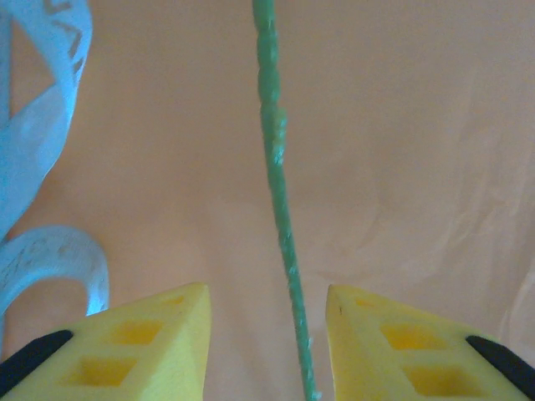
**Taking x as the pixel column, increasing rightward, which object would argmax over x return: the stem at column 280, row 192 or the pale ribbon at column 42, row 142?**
The stem.

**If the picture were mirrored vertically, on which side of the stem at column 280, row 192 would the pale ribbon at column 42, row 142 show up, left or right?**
Left.

